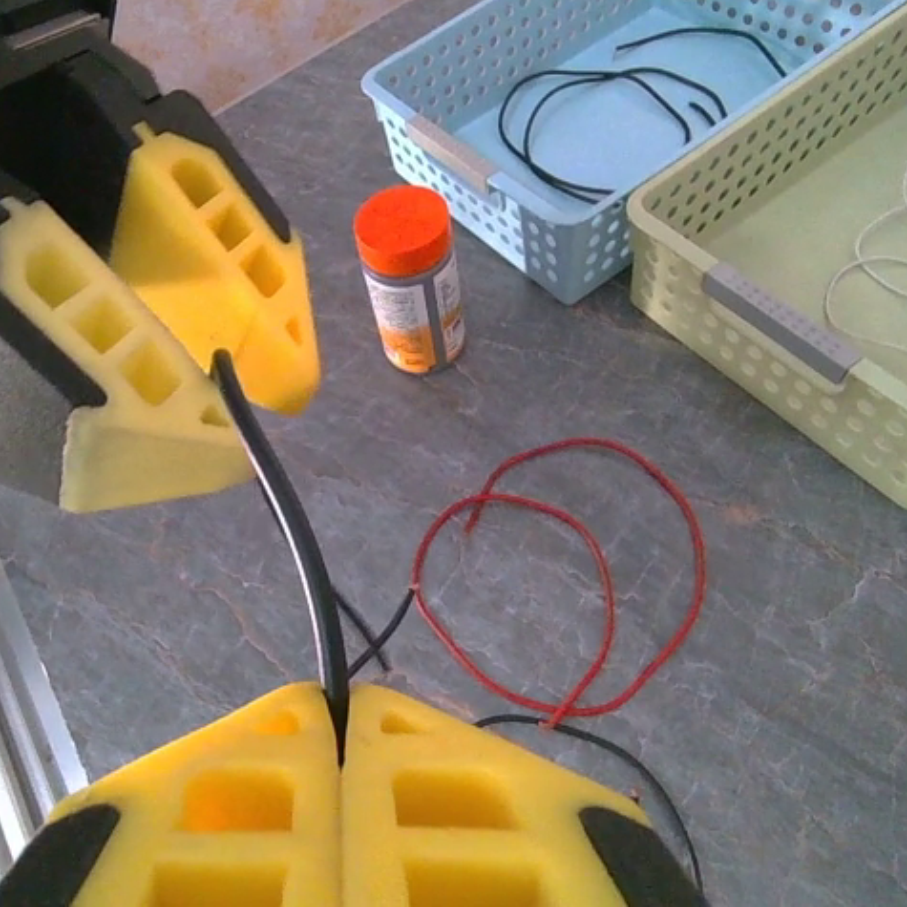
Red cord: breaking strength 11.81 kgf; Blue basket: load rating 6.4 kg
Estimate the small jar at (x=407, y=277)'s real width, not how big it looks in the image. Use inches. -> About 2.0 inches.
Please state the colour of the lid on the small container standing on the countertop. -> Orange-red
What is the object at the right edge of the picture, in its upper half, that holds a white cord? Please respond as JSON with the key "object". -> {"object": "perforated plastic basket"}
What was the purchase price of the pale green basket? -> Cannot be determined from the photo.
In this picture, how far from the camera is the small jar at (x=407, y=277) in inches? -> About 15.7 inches.
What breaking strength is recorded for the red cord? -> 11.81 kgf
